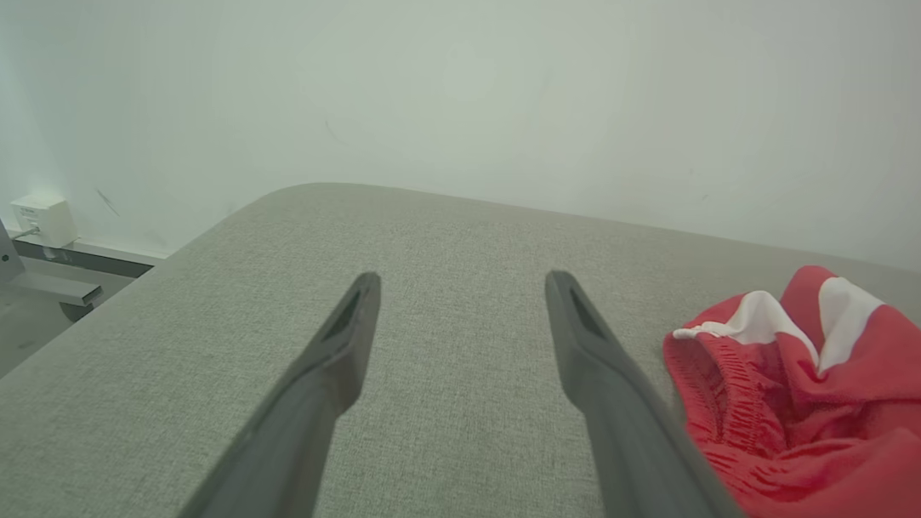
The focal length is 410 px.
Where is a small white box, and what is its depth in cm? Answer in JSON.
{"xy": [43, 214], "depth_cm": 74.9}
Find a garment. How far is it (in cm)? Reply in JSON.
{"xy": [844, 420], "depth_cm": 19.8}
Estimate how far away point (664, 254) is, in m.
0.399
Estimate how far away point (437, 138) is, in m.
0.622
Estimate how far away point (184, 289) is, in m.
0.311
